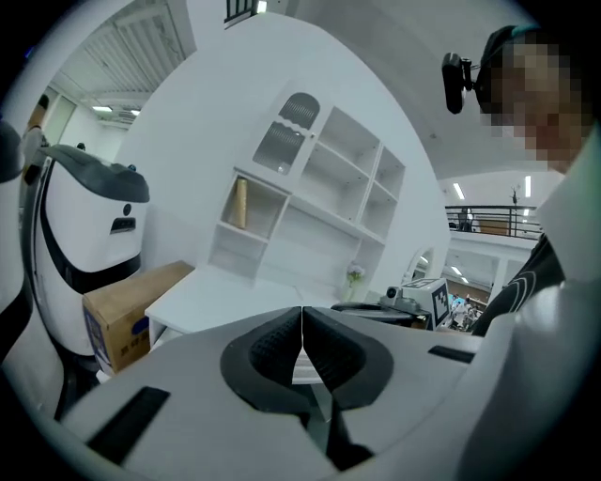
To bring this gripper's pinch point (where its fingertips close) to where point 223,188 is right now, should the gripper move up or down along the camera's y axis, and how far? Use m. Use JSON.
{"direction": "up", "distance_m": 0.291}

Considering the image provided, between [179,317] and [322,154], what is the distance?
0.992 meters

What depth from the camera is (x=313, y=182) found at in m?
0.954

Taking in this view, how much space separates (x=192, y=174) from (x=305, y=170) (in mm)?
761

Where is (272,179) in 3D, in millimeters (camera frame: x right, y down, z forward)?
(-132, -280, 633)

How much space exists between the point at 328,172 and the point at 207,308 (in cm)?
103.4

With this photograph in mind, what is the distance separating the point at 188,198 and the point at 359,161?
1247 millimetres

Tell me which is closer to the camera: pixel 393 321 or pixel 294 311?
pixel 294 311

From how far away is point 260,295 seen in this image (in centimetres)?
66.5

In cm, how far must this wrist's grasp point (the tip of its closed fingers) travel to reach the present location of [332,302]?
95.0

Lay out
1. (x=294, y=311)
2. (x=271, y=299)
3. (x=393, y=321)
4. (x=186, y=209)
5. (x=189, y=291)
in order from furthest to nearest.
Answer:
(x=186, y=209) → (x=271, y=299) → (x=189, y=291) → (x=393, y=321) → (x=294, y=311)

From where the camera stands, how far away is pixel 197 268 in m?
0.597

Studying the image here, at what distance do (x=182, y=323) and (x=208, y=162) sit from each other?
907 mm

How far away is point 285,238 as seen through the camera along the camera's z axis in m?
0.947

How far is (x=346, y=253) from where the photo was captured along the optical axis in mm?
1105

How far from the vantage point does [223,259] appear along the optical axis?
2.748 ft

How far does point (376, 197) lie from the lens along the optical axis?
998mm

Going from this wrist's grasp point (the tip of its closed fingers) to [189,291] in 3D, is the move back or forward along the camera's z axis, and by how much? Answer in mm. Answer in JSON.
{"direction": "forward", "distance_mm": 316}

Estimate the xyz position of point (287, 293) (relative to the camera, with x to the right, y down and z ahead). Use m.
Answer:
(-0.079, 0.330, 0.825)

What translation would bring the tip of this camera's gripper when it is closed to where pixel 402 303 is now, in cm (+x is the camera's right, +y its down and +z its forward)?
(14.9, 4.7, 7.0)

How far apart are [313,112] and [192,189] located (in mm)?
870

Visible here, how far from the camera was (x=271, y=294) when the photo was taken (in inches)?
28.74

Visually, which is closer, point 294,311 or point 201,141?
point 294,311

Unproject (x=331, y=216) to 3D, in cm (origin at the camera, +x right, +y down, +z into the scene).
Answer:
(17.9, -13.0, 79.7)

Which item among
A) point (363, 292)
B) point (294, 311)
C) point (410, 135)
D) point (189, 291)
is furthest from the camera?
point (410, 135)

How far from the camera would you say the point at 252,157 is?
594 mm

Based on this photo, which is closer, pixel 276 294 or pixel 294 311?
pixel 294 311
